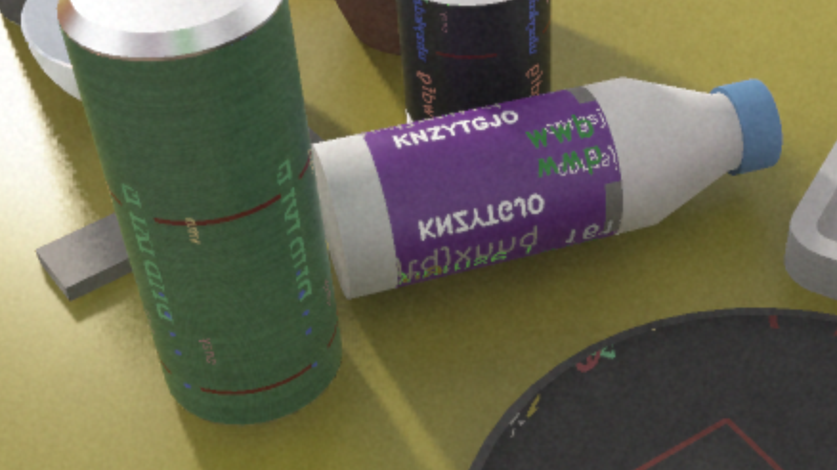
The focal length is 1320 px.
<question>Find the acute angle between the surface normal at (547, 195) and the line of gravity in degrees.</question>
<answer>66</answer>
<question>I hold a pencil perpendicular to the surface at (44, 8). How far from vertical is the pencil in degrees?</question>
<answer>79</answer>
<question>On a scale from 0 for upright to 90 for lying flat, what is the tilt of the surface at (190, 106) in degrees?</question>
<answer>0</answer>
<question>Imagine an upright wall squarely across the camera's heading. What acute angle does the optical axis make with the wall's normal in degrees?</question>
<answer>42</answer>
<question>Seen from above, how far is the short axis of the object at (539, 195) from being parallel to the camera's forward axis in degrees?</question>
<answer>16</answer>
